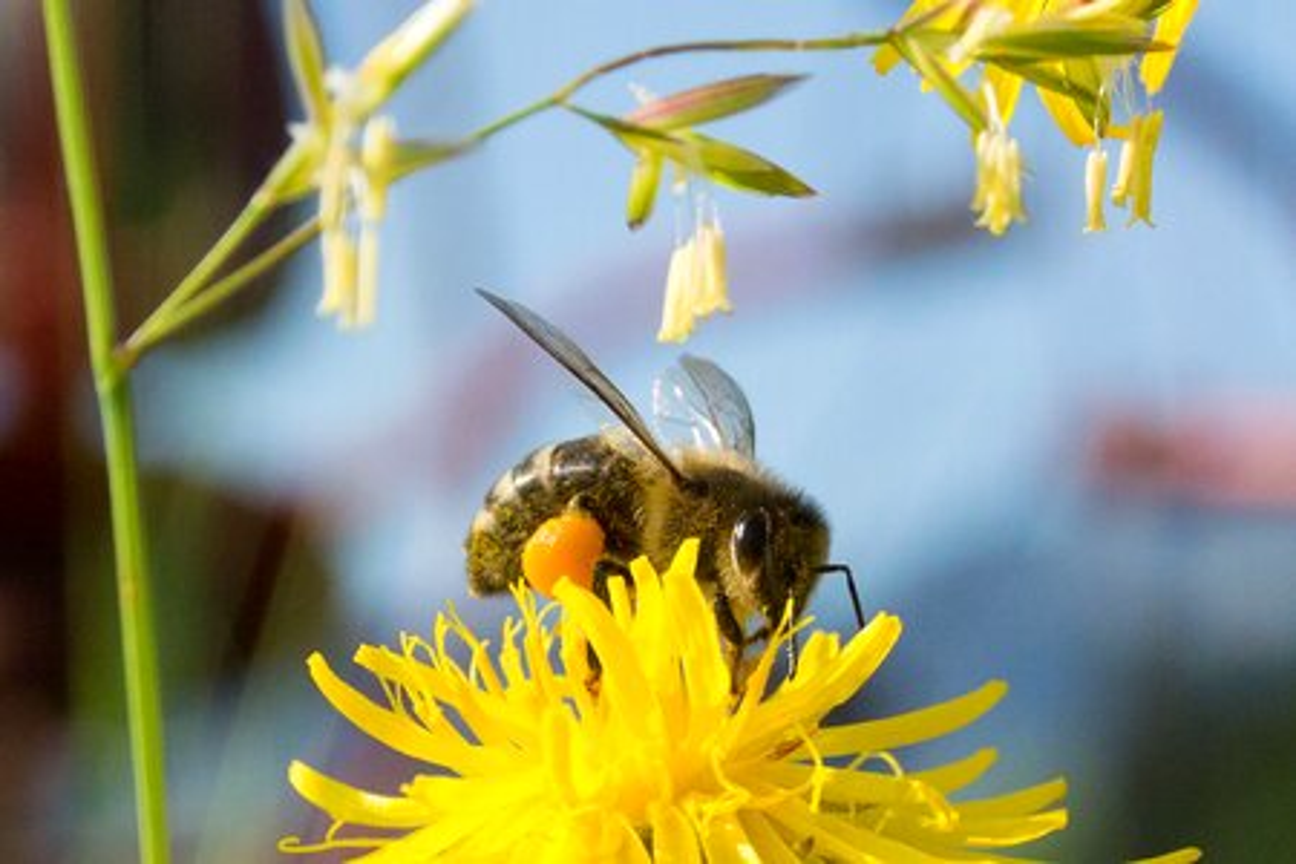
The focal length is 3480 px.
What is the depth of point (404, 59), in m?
0.08
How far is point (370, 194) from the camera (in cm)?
8.4
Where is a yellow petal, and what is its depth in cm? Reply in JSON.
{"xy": [911, 724], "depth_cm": 11.0}
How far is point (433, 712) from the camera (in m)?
0.11
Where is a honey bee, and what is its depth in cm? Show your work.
Pixel: (655, 499)
Endpoints: (519, 462), (848, 568)
Size in the image = √((848 - 519)² + (568 - 462)²) = 346 px
True size ≈ 1.2 cm
Distance from the camera = focal length × true size / size in the image = 3480 × 1.2 / 346 = 12.1 cm
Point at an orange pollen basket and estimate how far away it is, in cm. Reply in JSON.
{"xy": [563, 551], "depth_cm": 11.6}
